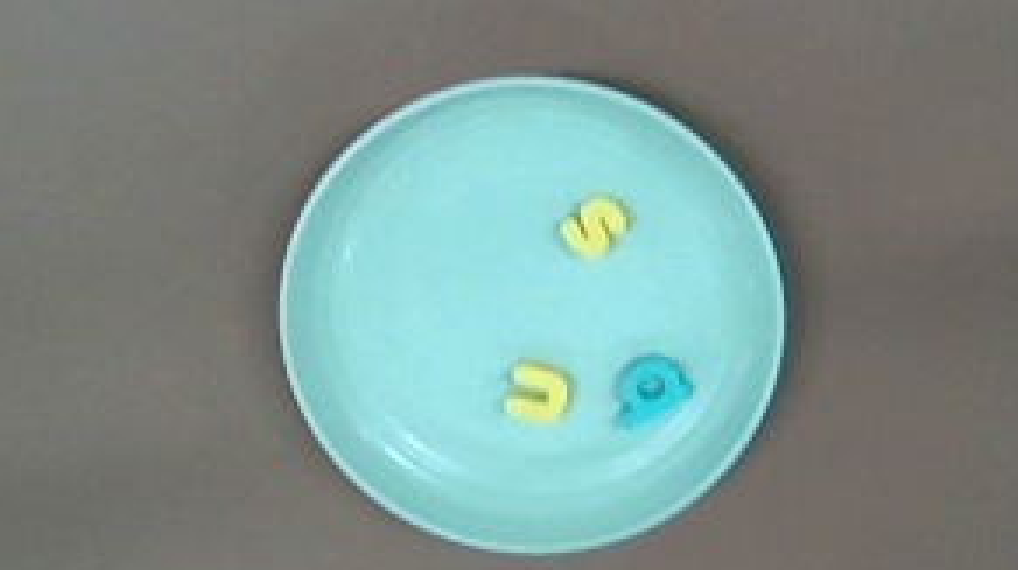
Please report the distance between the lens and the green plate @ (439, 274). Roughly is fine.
approx. 55cm

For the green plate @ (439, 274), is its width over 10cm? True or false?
true

